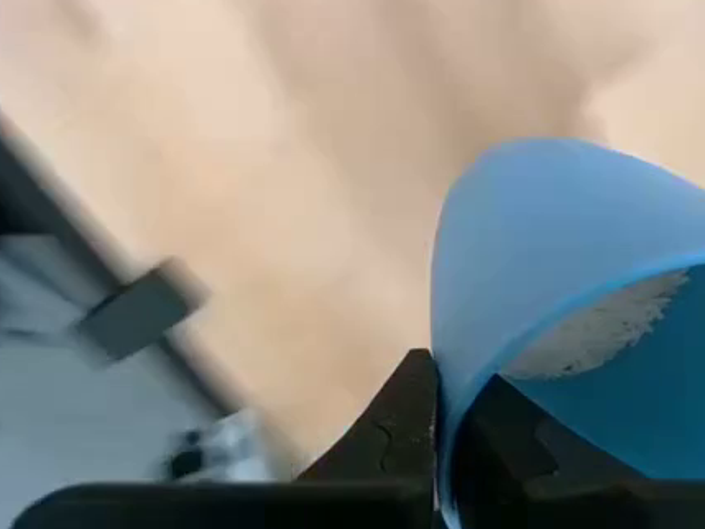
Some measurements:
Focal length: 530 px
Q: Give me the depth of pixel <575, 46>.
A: 19.4 cm.
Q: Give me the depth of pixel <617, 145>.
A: 20.6 cm.
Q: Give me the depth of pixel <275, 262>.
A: 23.8 cm.
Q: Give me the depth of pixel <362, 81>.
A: 20.5 cm.
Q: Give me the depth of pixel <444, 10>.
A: 19.3 cm.
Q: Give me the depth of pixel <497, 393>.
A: 8.0 cm.
